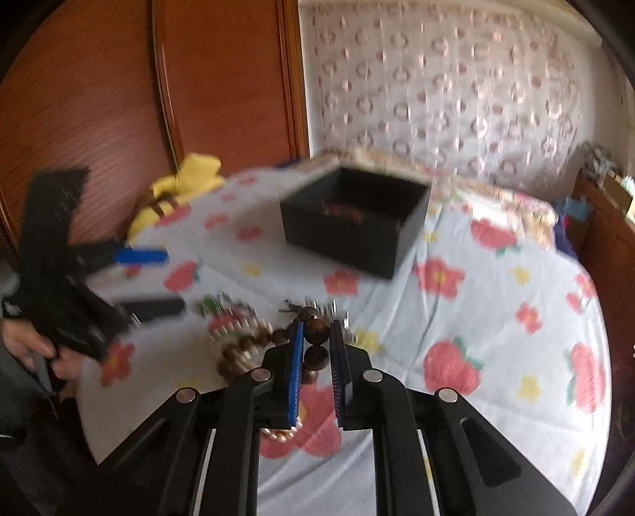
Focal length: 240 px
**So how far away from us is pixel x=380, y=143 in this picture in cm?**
188.2

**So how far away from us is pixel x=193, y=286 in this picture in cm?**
23.4

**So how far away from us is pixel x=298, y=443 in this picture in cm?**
12.2

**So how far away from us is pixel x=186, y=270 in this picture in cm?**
25.6

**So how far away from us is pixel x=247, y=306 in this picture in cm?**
21.1

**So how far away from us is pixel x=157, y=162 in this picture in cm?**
70.3

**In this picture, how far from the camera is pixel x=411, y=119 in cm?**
159.9

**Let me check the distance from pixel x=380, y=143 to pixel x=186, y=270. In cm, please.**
207.7

